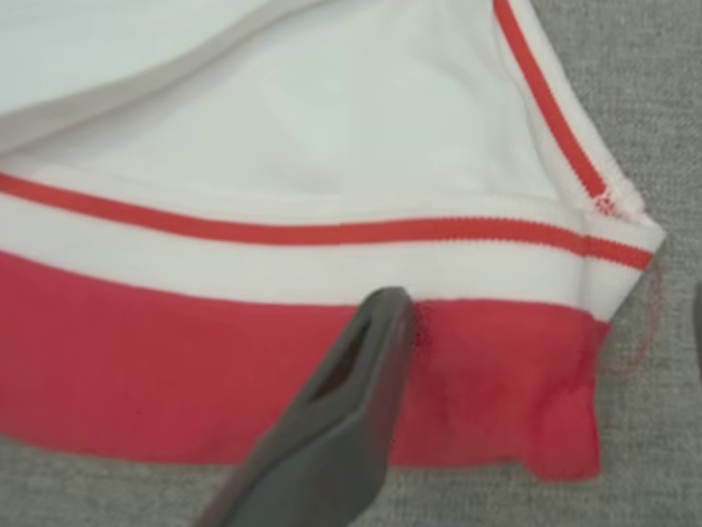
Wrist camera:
### I'd like the distance from the camera to the surface at (659, 342). Answer in millimeters. Roughly is fine.
117 millimeters

### Guess how far the surface at (465, 310) is from the lens. Answer in millimeters. Roughly is fine.
115 millimeters

### The surface at (79, 3) and the surface at (643, 454): which of them is farther from the lens?
the surface at (79, 3)

### What's the camera depth reading for the surface at (692, 500), in millimeters? Roughly is fine.
109 millimeters

### What is the true 3D distance from the surface at (643, 454) to the surface at (659, 342), in millimeters? Roughly is fine.
19 millimeters

### Does the surface at (557, 129) lie beyond 300 millimeters of the camera? Return a boolean.
false

### Check whether the distance from the camera to the surface at (272, 274) is below 200 millimeters. Return a boolean.
true

